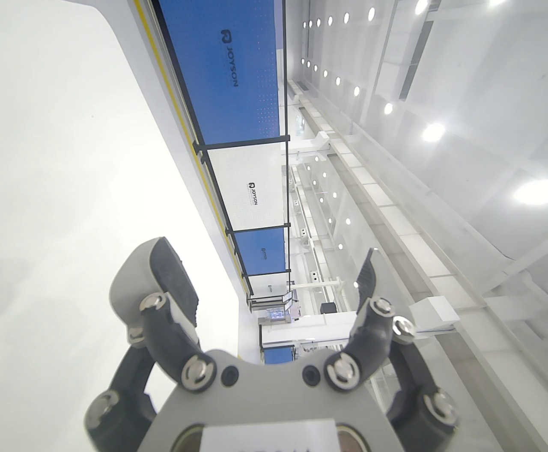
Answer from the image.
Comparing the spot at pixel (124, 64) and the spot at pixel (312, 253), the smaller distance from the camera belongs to the spot at pixel (124, 64).
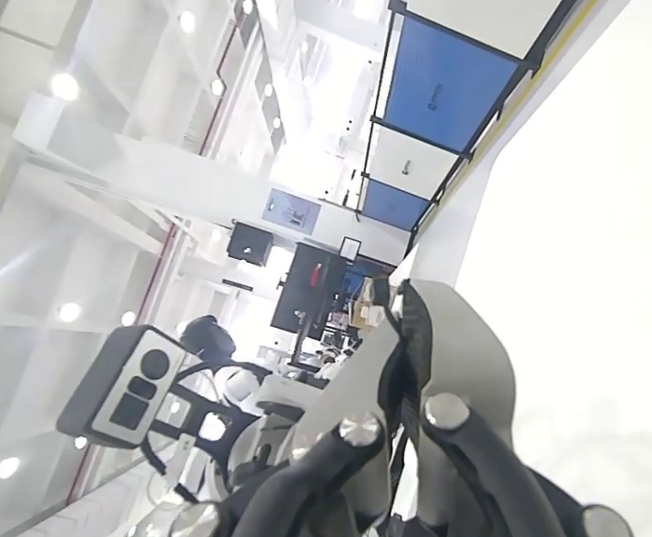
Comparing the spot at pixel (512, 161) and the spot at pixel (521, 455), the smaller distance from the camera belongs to the spot at pixel (521, 455).
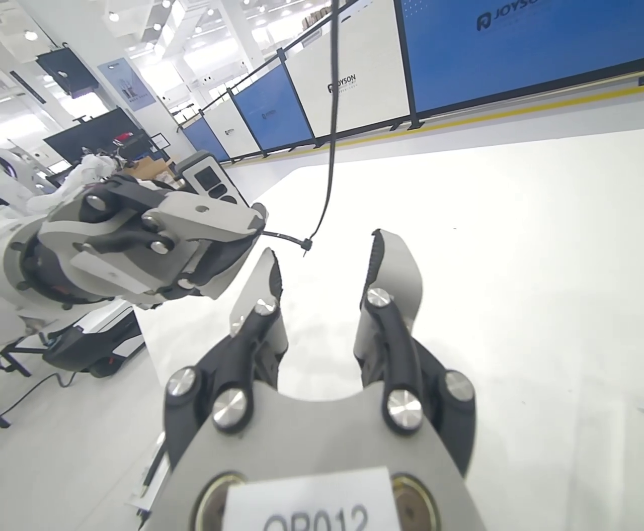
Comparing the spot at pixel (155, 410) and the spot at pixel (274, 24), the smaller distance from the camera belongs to the spot at pixel (155, 410).
